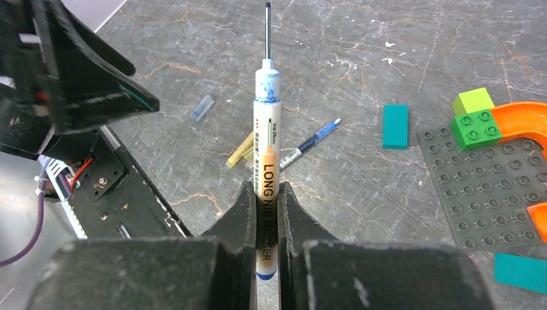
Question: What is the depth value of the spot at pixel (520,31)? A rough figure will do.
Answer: 31 cm

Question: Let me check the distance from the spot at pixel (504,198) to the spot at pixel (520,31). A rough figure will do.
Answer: 20 cm

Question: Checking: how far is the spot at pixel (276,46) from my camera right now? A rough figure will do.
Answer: 41 cm

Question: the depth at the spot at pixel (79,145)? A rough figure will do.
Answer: 41 cm

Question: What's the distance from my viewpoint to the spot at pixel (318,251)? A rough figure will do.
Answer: 3 cm

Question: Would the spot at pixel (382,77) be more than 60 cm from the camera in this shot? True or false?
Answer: false

